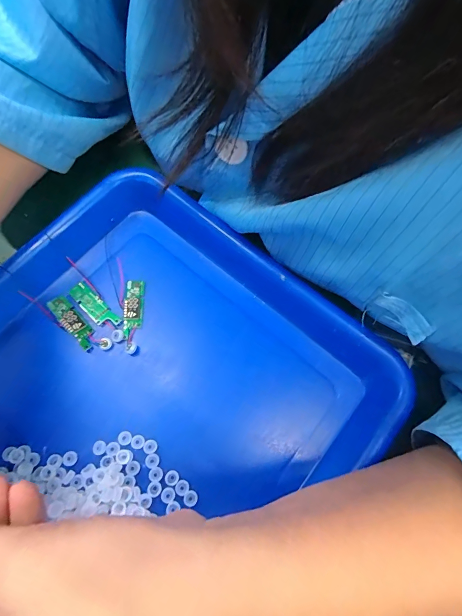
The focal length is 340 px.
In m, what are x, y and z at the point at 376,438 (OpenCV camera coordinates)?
(0.081, 0.073, 0.191)

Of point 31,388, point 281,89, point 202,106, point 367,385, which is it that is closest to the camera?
point 281,89

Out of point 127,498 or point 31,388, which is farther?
point 31,388

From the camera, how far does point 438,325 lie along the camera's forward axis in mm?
165

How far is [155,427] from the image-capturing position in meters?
0.26

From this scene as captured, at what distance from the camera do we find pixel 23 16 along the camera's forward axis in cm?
19.5

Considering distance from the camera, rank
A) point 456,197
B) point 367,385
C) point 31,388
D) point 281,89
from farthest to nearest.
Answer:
1. point 31,388
2. point 367,385
3. point 281,89
4. point 456,197

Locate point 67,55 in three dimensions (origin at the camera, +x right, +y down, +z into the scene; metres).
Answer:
(-0.100, -0.154, 0.209)

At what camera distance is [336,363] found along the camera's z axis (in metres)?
0.23

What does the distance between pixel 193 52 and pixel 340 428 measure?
224 millimetres

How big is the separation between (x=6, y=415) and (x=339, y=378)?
22.3cm

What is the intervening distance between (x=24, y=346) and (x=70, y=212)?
0.321 ft

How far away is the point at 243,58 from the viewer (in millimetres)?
164

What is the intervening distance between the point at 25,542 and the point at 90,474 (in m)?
0.09

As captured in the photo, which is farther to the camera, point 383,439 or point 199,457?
point 199,457

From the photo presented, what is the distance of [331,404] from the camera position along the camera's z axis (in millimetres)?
225

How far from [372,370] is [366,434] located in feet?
0.13

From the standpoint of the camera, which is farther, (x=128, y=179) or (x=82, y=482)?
(x=128, y=179)

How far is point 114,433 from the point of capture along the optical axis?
0.25m

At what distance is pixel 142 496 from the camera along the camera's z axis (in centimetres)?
19.3

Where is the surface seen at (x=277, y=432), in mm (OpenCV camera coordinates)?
(33, 87, 239)

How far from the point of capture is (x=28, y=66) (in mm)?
200

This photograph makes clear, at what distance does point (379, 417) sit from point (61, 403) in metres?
0.21
